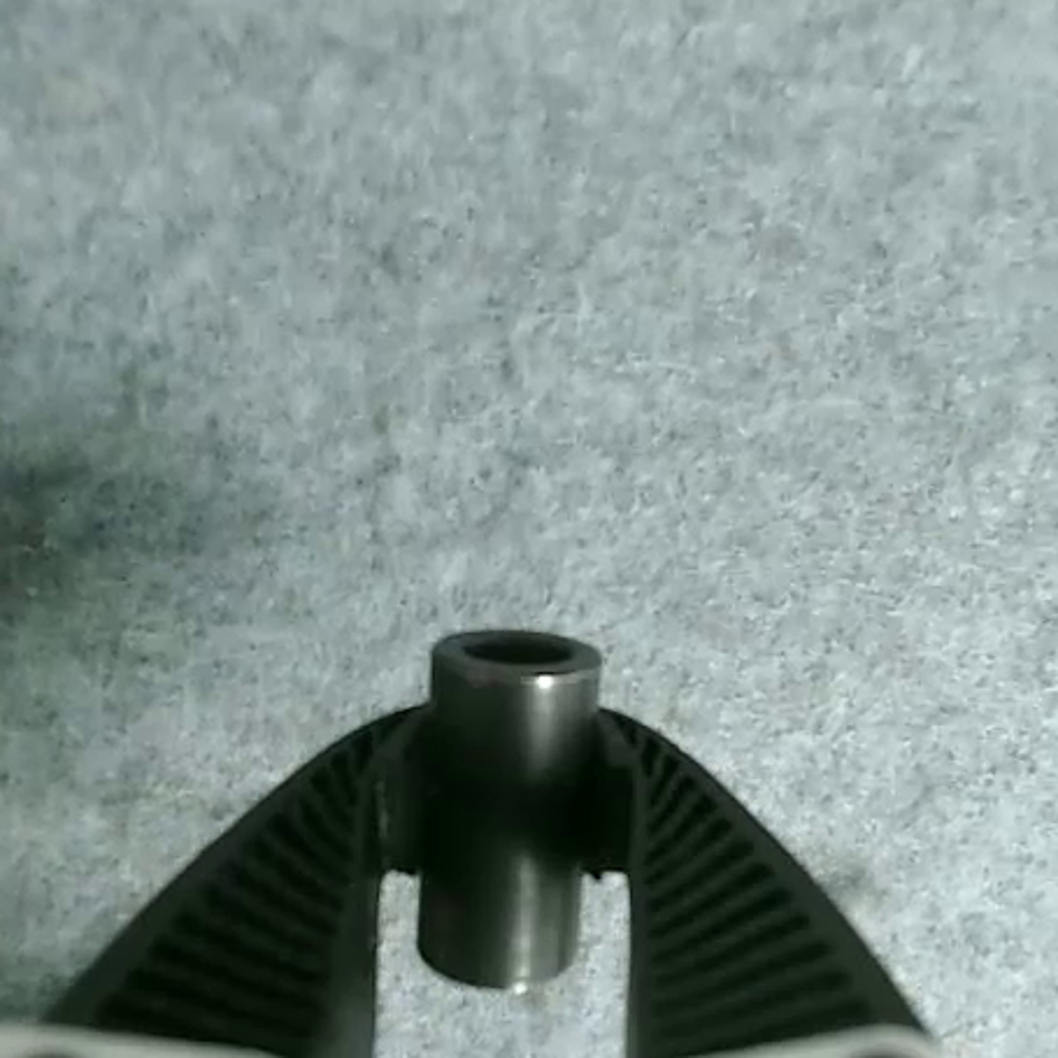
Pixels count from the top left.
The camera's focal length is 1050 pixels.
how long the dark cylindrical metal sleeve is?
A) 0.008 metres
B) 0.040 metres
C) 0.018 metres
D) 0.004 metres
B) 0.040 metres
